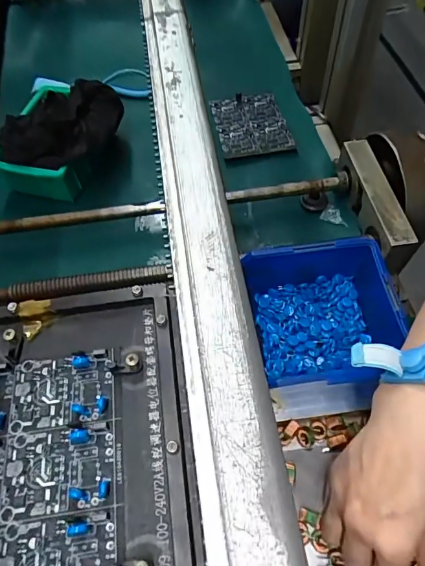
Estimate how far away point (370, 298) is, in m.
0.321
